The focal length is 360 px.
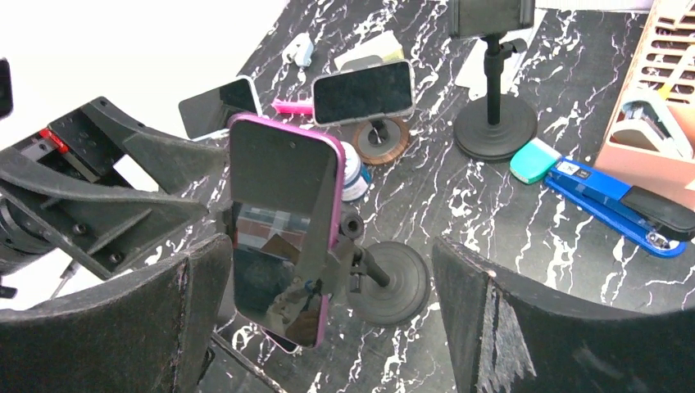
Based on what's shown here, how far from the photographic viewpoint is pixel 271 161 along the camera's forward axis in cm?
19.0

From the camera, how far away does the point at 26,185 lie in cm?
20.3

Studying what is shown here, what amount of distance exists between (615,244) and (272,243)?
0.40 meters

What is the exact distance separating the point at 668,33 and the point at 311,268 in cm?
59.3

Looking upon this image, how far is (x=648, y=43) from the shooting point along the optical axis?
434 mm

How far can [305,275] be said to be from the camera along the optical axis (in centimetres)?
20.7

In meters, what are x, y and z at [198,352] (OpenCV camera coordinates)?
(-0.050, 0.051, 0.117)

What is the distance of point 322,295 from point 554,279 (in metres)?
0.32

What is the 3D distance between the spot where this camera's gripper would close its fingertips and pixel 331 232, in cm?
4.2

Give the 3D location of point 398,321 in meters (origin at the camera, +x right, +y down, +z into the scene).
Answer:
(0.062, 0.149, 0.435)

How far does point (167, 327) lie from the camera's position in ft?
0.32

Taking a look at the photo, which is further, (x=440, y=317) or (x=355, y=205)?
(x=355, y=205)

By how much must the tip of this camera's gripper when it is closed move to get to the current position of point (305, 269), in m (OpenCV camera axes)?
(-0.017, 0.023, 0.057)

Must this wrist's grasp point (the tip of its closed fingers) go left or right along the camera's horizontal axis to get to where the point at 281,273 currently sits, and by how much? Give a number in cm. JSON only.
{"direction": "left", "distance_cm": 3.3}

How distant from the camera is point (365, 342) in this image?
0.45 metres

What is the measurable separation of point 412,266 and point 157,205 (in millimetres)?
317

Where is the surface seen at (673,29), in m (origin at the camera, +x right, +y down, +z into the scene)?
(0.436, -0.229, 0.473)

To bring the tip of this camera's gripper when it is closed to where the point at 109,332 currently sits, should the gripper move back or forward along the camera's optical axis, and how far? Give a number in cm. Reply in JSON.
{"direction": "back", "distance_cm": 7.6}

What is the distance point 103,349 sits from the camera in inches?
2.81

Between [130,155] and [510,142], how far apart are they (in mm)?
445

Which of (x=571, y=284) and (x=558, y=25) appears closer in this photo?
(x=571, y=284)

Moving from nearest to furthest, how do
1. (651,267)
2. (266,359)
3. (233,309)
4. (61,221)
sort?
(61,221) → (651,267) → (266,359) → (233,309)

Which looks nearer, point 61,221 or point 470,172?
point 61,221

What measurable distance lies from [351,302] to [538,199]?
0.28 metres

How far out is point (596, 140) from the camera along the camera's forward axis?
45.7cm

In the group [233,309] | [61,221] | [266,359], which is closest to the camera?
[61,221]

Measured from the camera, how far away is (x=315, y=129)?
2.075ft
